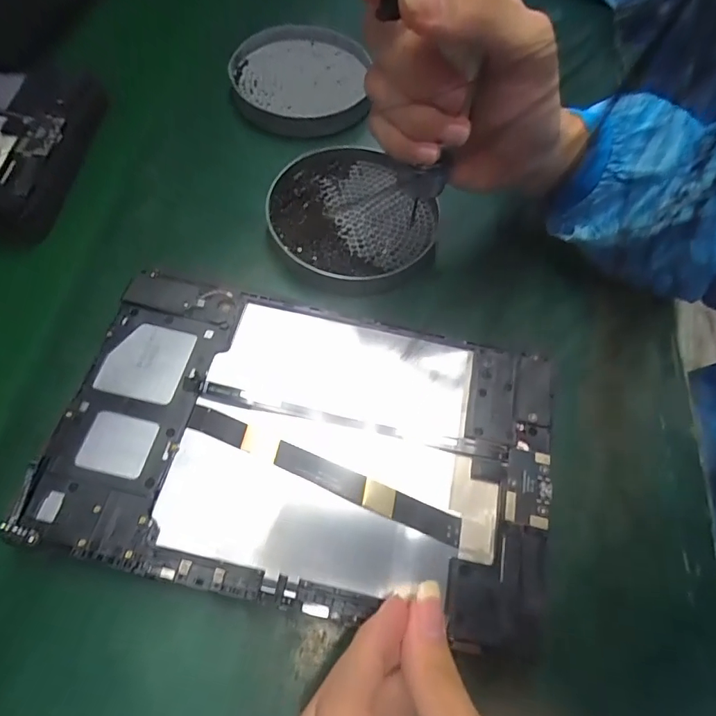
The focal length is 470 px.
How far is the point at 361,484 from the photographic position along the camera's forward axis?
0.755 feet

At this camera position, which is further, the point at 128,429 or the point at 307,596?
the point at 128,429

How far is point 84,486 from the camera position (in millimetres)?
221

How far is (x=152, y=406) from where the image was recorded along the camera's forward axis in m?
0.240

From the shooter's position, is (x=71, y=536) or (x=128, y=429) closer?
(x=71, y=536)

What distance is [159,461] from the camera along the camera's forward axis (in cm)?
22.8

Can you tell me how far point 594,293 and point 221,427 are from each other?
0.266 meters

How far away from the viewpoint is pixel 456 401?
252 mm

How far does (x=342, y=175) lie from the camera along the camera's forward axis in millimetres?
344

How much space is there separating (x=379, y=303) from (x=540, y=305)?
0.393 ft

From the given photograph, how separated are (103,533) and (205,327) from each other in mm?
112

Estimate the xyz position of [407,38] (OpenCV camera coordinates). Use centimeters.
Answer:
(1.9, -12.1, 17.8)

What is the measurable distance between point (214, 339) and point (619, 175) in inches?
9.59

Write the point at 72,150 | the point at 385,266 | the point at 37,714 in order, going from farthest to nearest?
the point at 72,150, the point at 385,266, the point at 37,714

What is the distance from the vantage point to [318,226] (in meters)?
0.320

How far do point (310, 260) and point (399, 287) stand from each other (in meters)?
0.060

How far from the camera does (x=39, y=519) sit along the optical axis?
0.213 m

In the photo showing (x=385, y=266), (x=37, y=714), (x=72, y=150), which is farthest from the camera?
(x=72, y=150)

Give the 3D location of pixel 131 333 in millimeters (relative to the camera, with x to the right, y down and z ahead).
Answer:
(-125, -14, 259)

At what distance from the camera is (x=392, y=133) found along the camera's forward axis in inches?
8.70

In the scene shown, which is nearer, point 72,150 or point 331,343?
point 331,343

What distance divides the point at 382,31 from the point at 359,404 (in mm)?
168

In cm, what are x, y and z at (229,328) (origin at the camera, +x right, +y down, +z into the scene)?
(-7.2, -1.6, 26.3)
